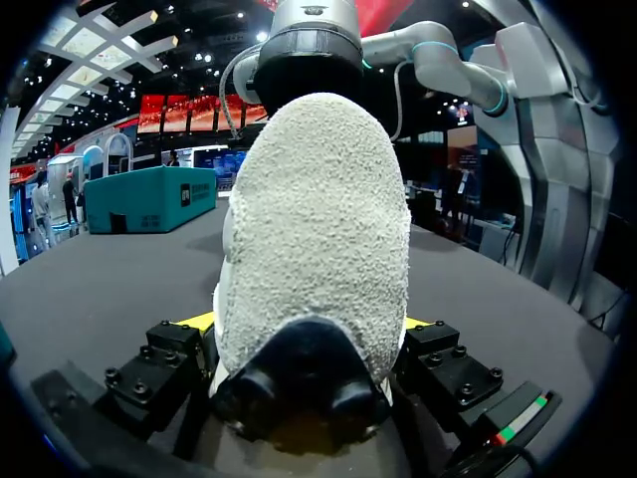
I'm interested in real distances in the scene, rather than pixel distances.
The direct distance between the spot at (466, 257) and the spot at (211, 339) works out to 38.4 centimeters.
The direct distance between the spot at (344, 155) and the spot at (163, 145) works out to 583.4 centimeters.
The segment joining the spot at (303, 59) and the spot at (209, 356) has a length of 15.4 centimeters.
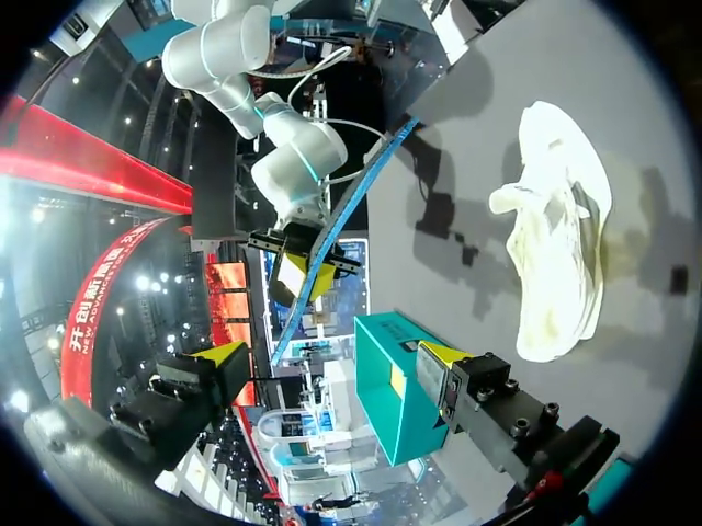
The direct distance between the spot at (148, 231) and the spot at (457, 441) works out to 562.7 centimeters.
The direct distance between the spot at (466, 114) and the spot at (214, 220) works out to 266.7 centimeters.
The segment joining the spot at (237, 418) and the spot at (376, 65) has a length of 848.6 centimeters.
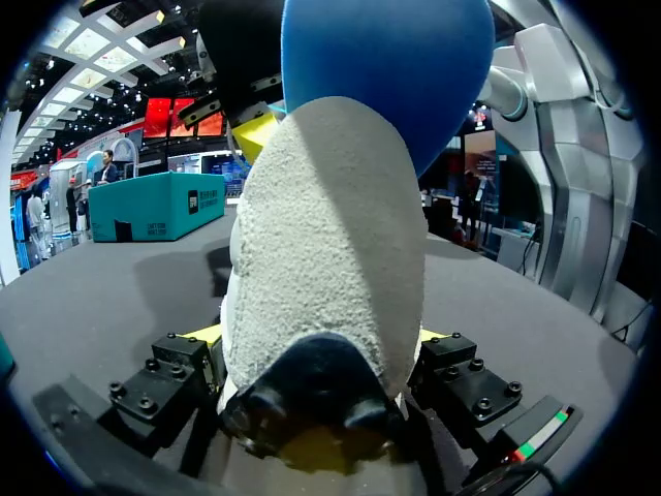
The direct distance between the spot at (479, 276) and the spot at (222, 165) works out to 550.7 centimeters.
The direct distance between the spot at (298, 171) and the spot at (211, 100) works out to 12.3 centimeters.
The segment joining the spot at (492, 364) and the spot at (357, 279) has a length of 14.5 centimeters.
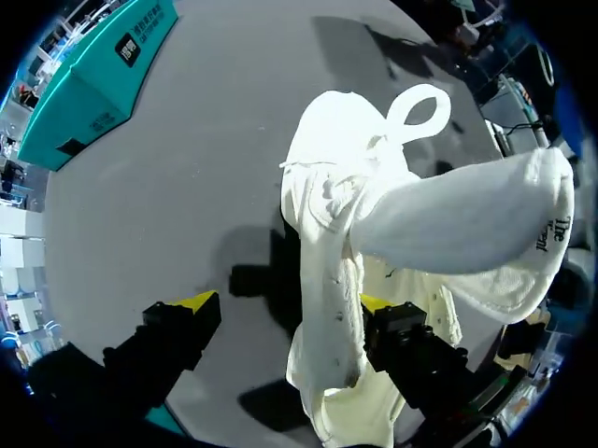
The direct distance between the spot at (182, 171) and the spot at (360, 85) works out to 23.2 centimeters.
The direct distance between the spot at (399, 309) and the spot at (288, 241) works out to 11.7 centimeters.
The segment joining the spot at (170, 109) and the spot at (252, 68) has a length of 11.8 centimeters.
